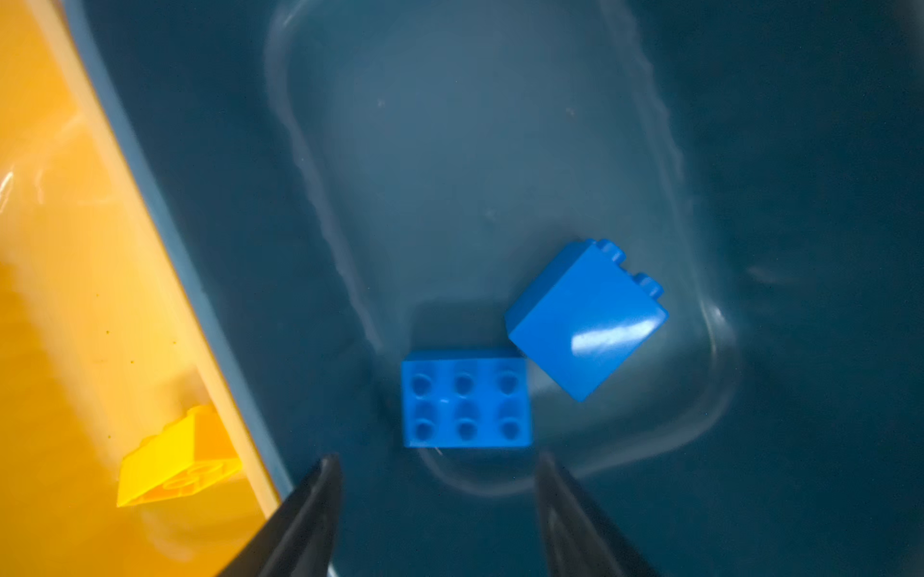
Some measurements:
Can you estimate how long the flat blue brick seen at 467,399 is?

5.0cm

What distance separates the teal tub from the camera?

13.0cm

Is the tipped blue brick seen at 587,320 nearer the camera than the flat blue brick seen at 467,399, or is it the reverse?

the tipped blue brick

